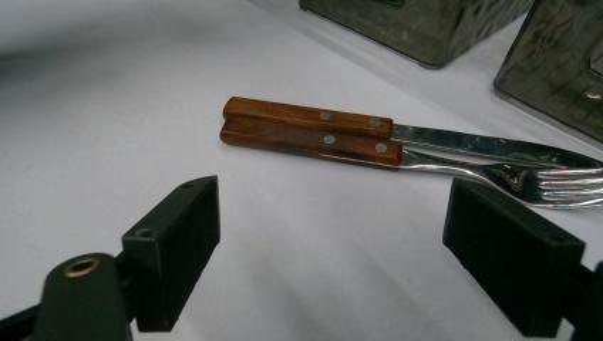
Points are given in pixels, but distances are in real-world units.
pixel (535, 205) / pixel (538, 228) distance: 3.5 inches
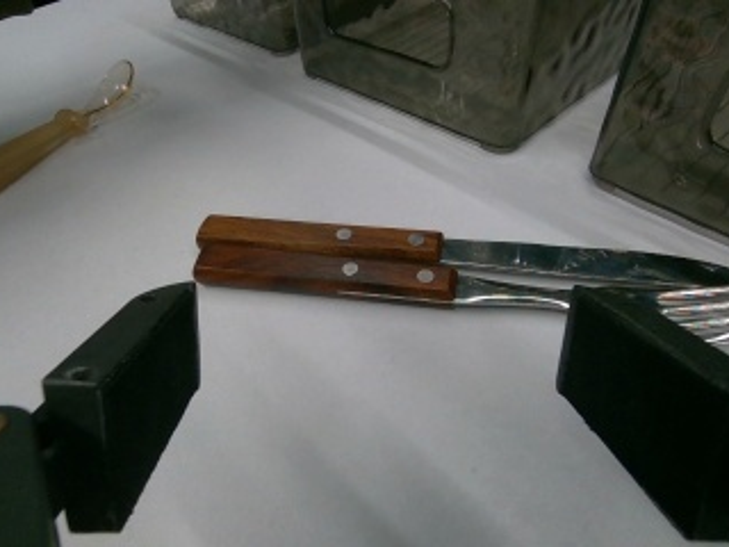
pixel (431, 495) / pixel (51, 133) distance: 10.7 inches
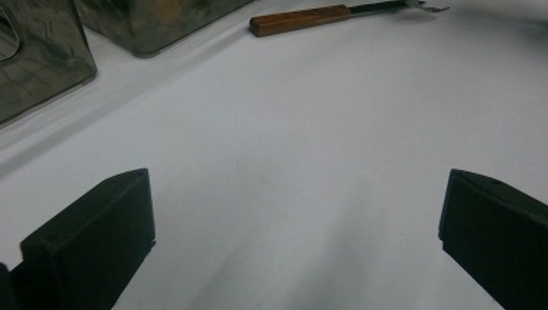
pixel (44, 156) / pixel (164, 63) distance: 3.8 inches
